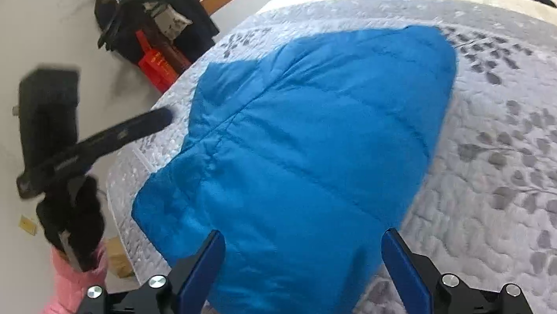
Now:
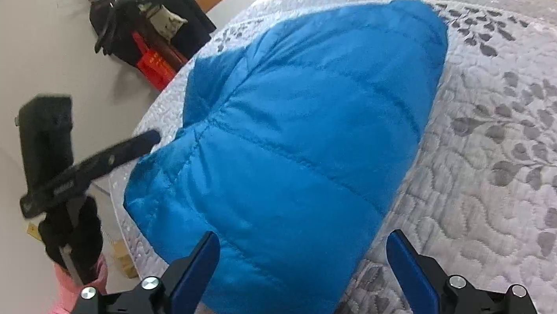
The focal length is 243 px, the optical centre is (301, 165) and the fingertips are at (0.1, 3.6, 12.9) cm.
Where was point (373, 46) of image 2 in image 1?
[390, 73]
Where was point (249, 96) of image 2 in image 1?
[268, 114]
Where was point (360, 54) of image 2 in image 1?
[378, 81]
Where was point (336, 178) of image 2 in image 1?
[353, 200]
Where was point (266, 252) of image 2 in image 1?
[279, 263]
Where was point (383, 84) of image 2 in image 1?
[399, 112]
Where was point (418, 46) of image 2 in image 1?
[432, 75]
